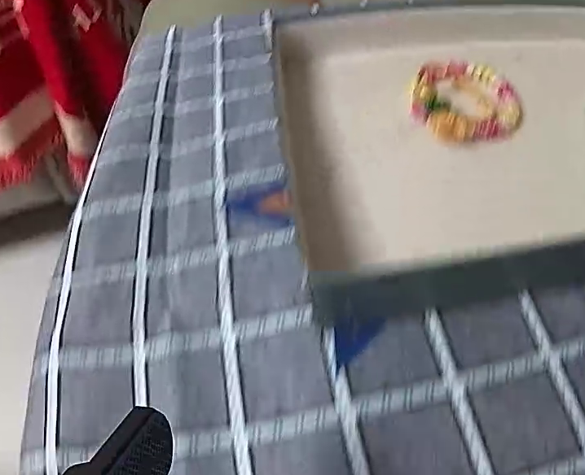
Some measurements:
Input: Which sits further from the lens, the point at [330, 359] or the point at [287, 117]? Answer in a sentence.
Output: Looking at the point at [287, 117] and the point at [330, 359], the one further back is the point at [287, 117].
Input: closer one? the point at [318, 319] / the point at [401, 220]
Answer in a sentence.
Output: Comparing how far the point at [318, 319] and the point at [401, 220] are from the camera, the nearer is the point at [318, 319].
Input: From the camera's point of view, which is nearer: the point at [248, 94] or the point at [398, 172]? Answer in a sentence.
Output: When the point at [248, 94] and the point at [398, 172] are compared by distance to the camera, the closer is the point at [398, 172].
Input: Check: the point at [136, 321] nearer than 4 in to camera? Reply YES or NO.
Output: NO.
